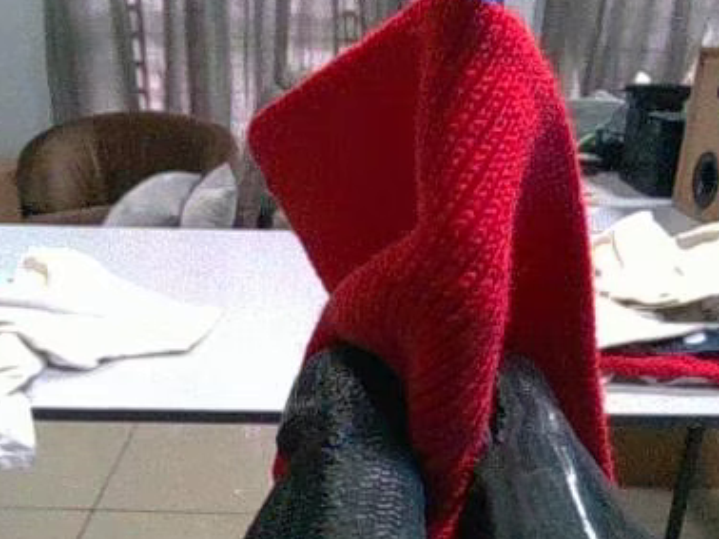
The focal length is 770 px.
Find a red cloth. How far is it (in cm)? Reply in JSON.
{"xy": [430, 193], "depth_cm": 6.8}
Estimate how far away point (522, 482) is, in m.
0.062
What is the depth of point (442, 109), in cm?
6.9
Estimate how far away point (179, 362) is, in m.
0.856
